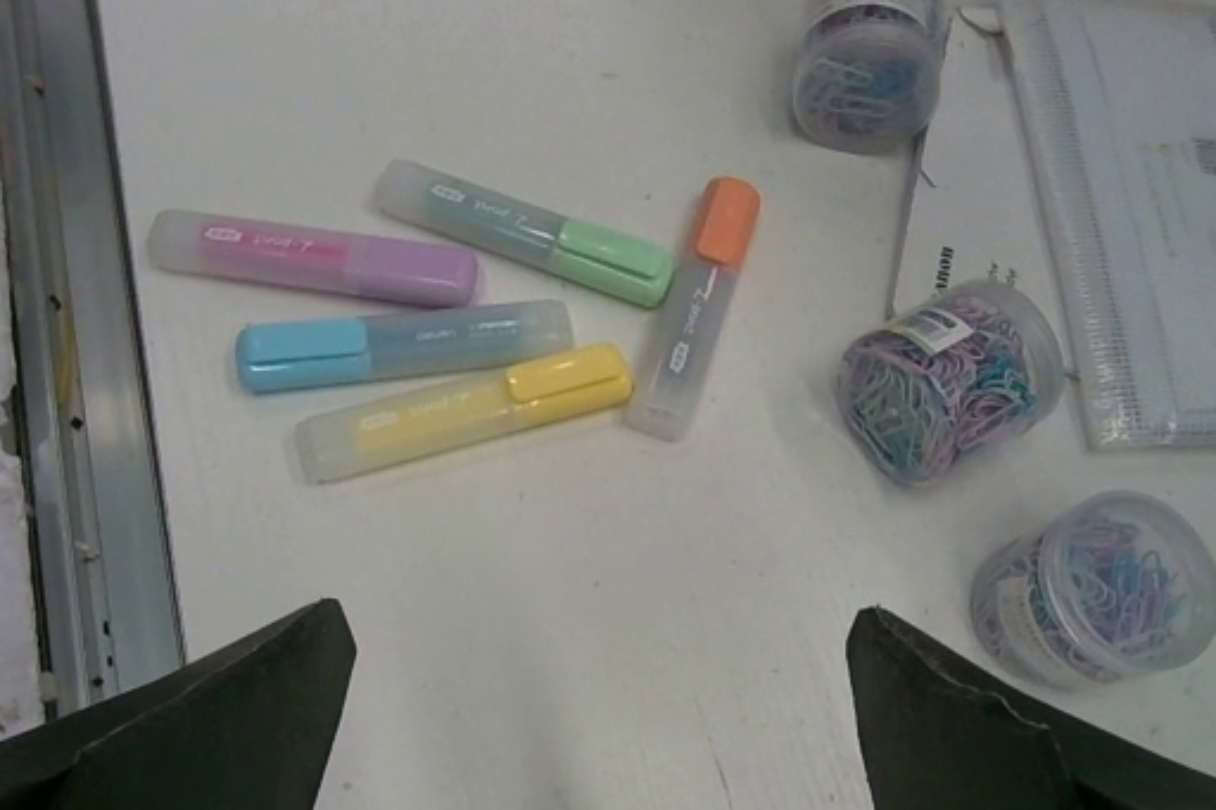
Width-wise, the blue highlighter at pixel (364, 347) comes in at 2 centimetres.
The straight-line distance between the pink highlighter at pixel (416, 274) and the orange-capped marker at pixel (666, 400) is 10 centimetres.
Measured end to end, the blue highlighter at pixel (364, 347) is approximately 12 centimetres.
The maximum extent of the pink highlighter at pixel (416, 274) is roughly 12 centimetres.
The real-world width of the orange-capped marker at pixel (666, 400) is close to 2 centimetres.
